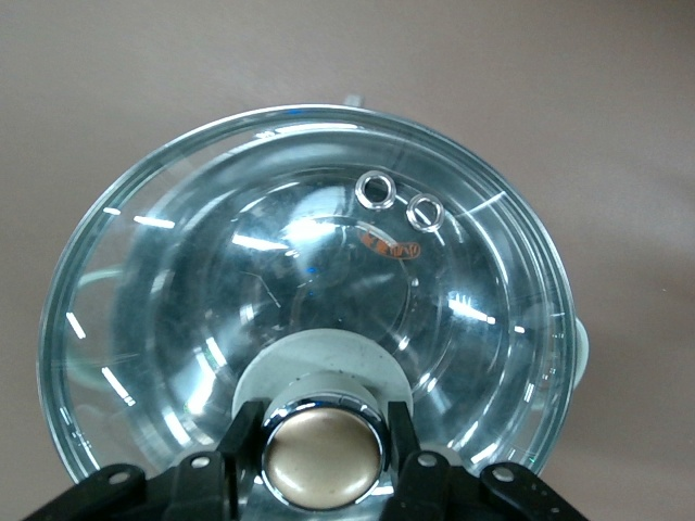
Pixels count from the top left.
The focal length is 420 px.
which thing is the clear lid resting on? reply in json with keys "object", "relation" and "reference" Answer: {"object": "clear lid", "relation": "on", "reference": "pot"}
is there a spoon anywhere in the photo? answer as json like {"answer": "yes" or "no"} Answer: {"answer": "no"}
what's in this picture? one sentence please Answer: a round clear lid with a shiny tan knob sits on a pot on a plain brownish surface, with black gripper fingers at the bottom edge.
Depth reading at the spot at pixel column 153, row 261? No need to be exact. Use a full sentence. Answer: Measured from the camera, the spot at pixel column 153, row 261 is 211 millimetres away.
